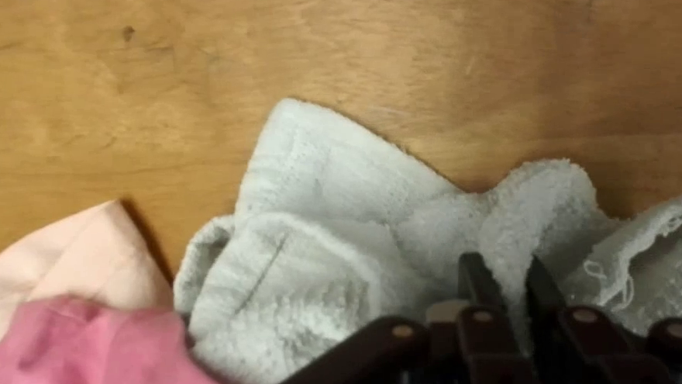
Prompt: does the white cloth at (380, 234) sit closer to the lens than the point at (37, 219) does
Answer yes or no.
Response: Yes.

